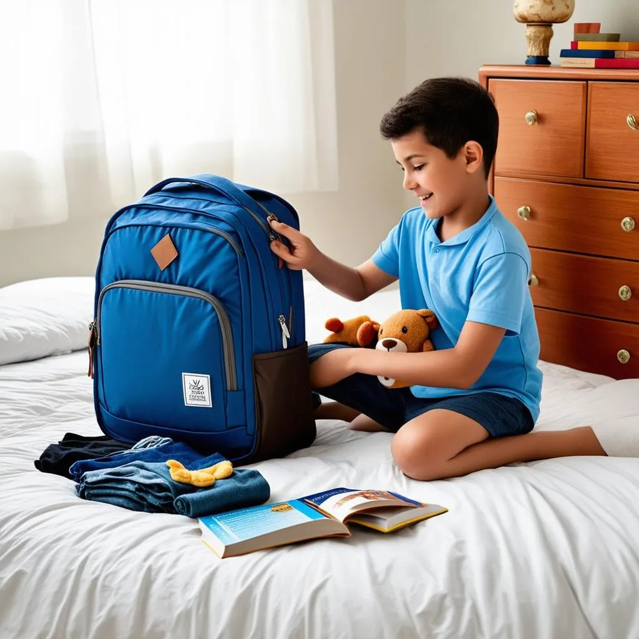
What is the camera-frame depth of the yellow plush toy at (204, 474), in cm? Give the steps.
Edges: (169, 472), (232, 474)
Actual size across the view ≈ 9.9 cm
Size in the image = √((232 - 169)² + (474 - 472)²) = 63 px
Focal length ≈ 1710 px
Depth = focal length × actual size / size in the image = 1710 × 9.9 / 63 = 268.7 cm
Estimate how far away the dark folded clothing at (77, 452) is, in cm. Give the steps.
Edges: (34, 463), (131, 445)
Actual size across the view ≈ 16.5 cm
Size in the image = √((131 - 34)² + (463 - 445)²) = 99 px
Depth = focal length × actual size / size in the image = 1710 × 16.5 / 99 = 285.0 cm
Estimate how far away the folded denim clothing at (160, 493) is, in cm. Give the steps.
Edges: (71, 466), (269, 489)
Actual size across the view ≈ 31.2 cm
Size in the image = √((269 - 71)² + (489 - 466)²) = 199 px
Depth = focal length × actual size / size in the image = 1710 × 31.2 / 199 = 268.1 cm
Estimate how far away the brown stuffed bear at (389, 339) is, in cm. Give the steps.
Edges: (325, 342), (432, 342)
Actual size across the view ≈ 18.6 cm
Size in the image = 432 - 325 = 107 px
Depth = focal length × actual size / size in the image = 1710 × 18.6 / 107 = 297.3 cm
